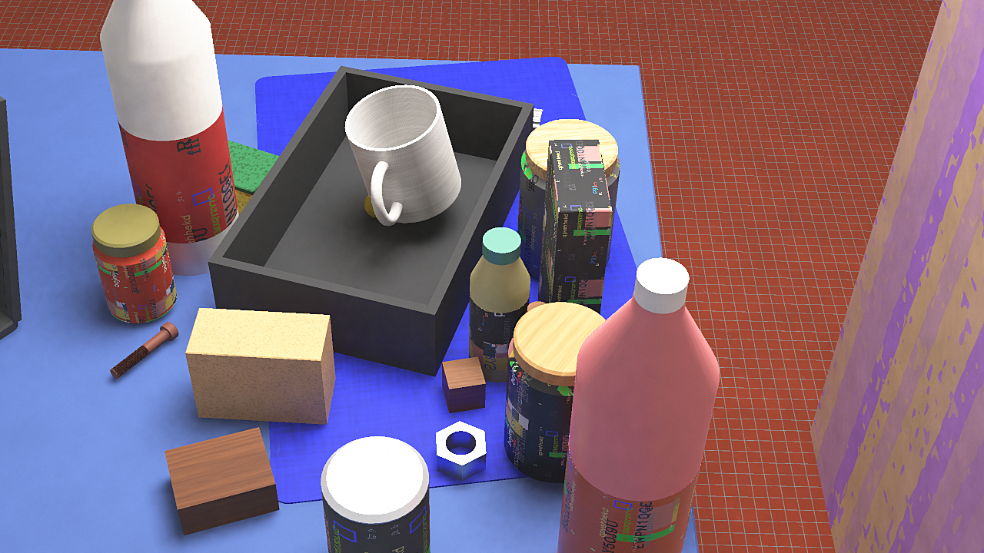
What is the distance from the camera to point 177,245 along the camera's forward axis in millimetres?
1147

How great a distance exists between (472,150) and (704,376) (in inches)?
22.78

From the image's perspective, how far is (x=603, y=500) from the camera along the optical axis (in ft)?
2.71

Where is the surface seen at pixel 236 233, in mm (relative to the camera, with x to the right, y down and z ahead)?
(-219, -37, 1103)

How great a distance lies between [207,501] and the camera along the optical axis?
0.95m

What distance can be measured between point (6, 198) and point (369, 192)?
0.31m

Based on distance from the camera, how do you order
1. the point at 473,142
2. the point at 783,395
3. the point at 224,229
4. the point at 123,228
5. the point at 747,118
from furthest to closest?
the point at 747,118 > the point at 783,395 > the point at 473,142 > the point at 224,229 > the point at 123,228

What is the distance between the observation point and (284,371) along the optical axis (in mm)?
1006

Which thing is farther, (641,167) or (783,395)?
(783,395)

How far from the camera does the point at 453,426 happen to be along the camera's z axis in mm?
1026

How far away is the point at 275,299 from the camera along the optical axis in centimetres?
108.3

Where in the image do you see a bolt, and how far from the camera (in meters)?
[145,349], 1.092 meters

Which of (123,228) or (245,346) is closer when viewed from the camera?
(245,346)

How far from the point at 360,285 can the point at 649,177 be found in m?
0.32

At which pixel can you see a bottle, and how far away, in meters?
(639, 422), 0.762 meters

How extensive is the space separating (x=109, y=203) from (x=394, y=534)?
538mm

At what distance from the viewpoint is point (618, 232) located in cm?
122.8

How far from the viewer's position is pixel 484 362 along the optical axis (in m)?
1.07

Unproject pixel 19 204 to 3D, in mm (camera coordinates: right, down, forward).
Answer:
(-454, -69, 1238)
